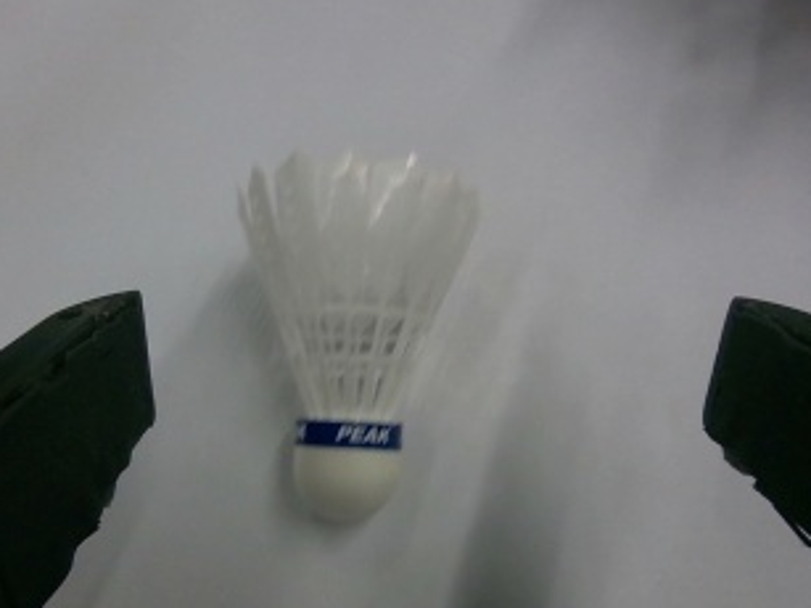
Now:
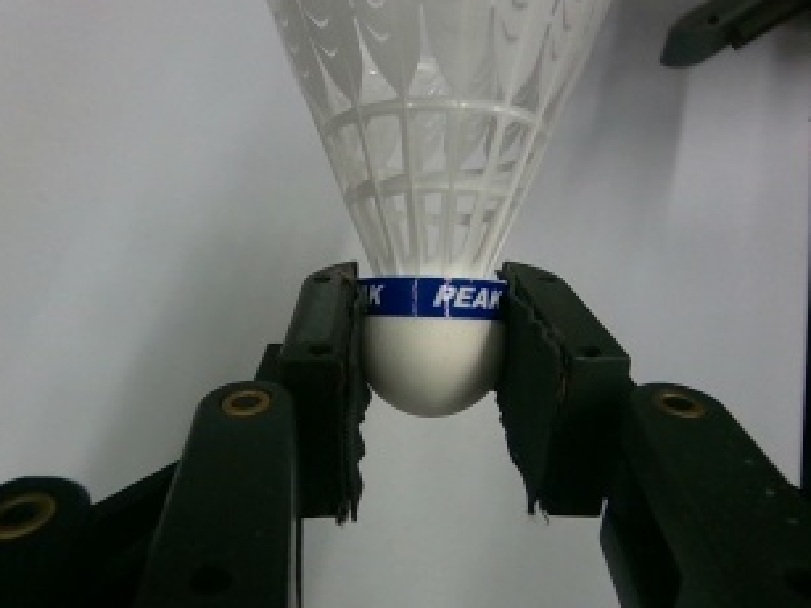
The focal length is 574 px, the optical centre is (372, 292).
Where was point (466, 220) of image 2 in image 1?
moved
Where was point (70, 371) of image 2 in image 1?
hidden
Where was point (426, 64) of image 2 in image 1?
moved
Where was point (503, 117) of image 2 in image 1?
moved
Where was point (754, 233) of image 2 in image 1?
out of view
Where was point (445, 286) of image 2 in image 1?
moved
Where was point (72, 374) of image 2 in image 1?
hidden
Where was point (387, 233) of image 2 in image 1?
moved
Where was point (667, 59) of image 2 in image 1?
moved
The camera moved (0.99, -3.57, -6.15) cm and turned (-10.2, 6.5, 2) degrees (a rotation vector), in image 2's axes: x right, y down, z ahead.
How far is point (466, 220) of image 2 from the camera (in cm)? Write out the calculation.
Same point in image 1: it moved, so can't triangulate
Depth ≈ 8.8 cm
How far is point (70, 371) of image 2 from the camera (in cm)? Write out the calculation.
Same point in image 1: hidden, so can't triangulate
Depth ≈ 21.7 cm
